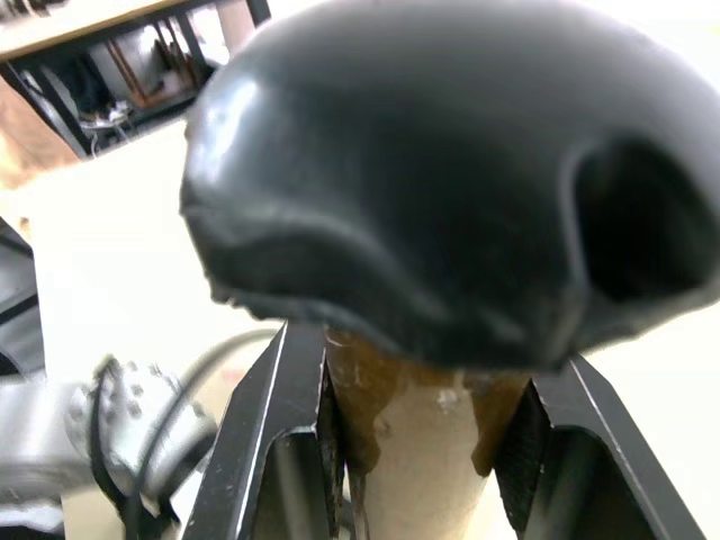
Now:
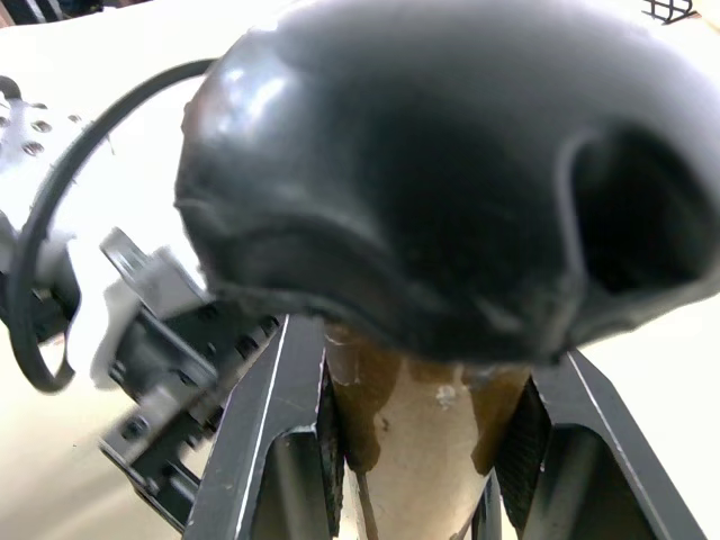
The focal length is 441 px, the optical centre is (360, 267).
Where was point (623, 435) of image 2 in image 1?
on the gripper
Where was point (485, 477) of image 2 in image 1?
on the gripper
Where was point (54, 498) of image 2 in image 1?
out of view
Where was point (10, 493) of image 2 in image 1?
out of view
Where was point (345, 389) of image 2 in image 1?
on the gripper
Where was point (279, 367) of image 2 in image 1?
on the gripper
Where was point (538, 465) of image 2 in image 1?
on the gripper
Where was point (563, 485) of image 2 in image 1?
on the gripper
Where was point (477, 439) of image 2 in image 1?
on the gripper
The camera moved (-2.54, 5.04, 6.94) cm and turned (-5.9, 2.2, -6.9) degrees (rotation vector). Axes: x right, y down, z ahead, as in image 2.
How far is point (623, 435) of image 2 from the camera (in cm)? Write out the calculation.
Same point in image 1: it moves with the camera, so can't triangulate
Estimated depth ≈ 5.8 cm
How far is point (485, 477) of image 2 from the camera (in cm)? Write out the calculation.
Same point in image 1: it moves with the camera, so can't triangulate
Estimated depth ≈ 7.1 cm
